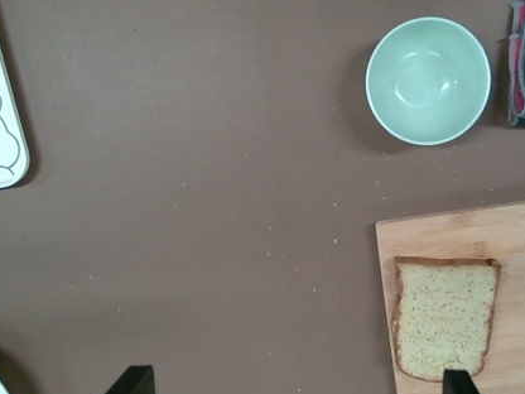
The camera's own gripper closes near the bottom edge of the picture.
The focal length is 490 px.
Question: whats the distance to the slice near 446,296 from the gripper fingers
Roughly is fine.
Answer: about 39 cm

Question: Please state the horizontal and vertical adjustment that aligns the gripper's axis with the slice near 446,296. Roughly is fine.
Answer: right by 14 cm, down by 8 cm

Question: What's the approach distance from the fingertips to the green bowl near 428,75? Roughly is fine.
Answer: about 36 cm

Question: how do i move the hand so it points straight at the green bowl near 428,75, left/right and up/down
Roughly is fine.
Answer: right by 11 cm, up by 15 cm

